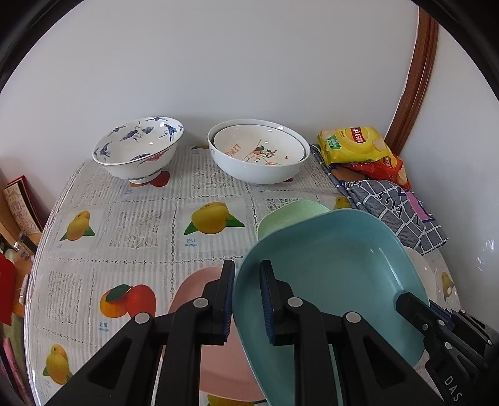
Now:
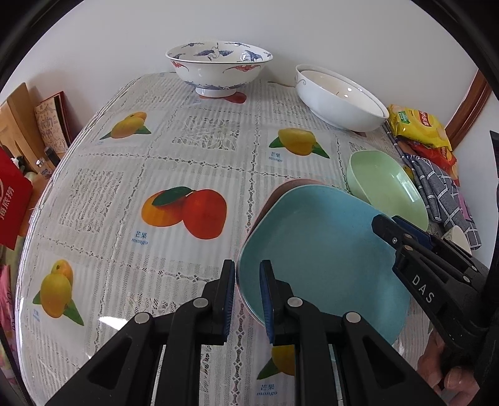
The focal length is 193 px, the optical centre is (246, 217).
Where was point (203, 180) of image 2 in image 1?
[136, 277]
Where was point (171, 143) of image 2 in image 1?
[109, 246]
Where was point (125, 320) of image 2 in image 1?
hidden
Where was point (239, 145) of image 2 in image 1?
[159, 239]
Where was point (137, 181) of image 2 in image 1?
[92, 282]
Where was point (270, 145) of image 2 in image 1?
[185, 232]
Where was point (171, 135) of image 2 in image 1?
[109, 236]
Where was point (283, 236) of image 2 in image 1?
hidden
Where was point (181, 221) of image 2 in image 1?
[127, 313]
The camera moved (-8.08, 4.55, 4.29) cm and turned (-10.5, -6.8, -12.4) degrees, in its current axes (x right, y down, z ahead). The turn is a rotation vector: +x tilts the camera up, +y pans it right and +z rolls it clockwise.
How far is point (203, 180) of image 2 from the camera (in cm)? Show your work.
Match in image 1: (136, 277)
Lens distortion: too large to triangulate
Estimated depth: about 19.3 cm
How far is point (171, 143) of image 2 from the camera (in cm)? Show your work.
Match in image 1: (109, 246)
Lens distortion: too large to triangulate
Estimated depth: about 21.3 cm
